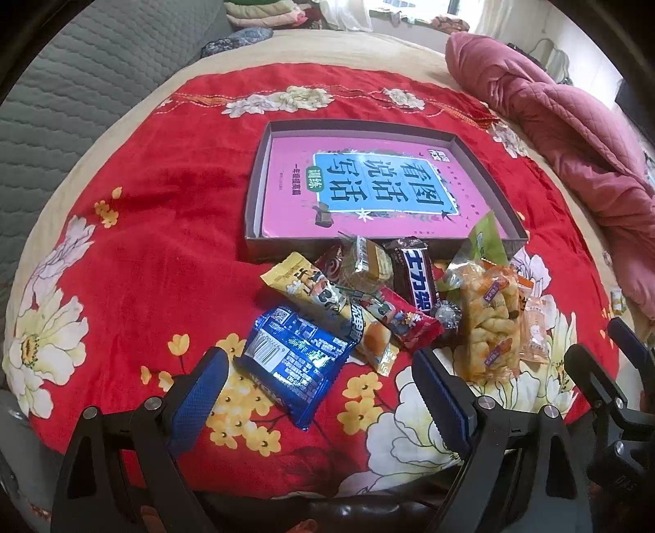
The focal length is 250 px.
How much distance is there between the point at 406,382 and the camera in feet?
0.557

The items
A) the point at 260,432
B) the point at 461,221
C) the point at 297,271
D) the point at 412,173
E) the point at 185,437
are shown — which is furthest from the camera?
the point at 412,173

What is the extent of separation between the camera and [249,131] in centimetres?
32.3

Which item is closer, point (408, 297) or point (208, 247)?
point (408, 297)

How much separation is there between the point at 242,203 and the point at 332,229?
0.101 meters

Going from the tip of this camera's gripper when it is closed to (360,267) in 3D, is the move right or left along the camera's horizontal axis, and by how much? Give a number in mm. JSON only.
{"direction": "right", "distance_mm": 26}

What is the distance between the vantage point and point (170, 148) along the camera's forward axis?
30.0 centimetres

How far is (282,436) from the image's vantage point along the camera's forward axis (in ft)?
0.464

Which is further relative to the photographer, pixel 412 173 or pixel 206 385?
pixel 412 173

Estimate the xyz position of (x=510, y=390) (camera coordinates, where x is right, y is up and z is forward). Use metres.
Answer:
(0.166, -0.097, 0.162)

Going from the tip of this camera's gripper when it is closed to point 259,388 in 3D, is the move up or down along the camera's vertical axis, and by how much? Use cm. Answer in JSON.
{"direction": "down", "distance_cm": 3.8}

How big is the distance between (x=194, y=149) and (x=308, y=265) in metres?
0.267

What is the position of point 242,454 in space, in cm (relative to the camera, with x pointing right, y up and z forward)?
(-5.3, -11.5, 13.3)

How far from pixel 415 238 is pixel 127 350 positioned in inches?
10.46

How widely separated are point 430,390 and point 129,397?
218 mm

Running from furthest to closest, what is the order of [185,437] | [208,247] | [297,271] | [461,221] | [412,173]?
[412,173], [461,221], [208,247], [297,271], [185,437]

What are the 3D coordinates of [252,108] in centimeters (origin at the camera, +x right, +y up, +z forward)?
(-12.5, 30.8, 36.3)

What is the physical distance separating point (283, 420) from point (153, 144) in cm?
43.8

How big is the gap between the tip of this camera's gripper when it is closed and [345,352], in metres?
0.047

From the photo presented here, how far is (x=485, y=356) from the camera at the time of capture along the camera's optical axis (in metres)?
0.161

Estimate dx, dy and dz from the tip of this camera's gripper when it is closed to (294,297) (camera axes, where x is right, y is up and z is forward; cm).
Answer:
(-1.9, 2.3, 4.7)

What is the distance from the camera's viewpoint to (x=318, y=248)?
0.205 m

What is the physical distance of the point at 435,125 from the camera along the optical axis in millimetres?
374

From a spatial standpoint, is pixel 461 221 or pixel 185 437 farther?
pixel 461 221

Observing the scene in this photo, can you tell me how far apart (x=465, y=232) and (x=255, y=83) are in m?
0.526

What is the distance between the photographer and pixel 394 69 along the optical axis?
573 millimetres

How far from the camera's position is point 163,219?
244 mm
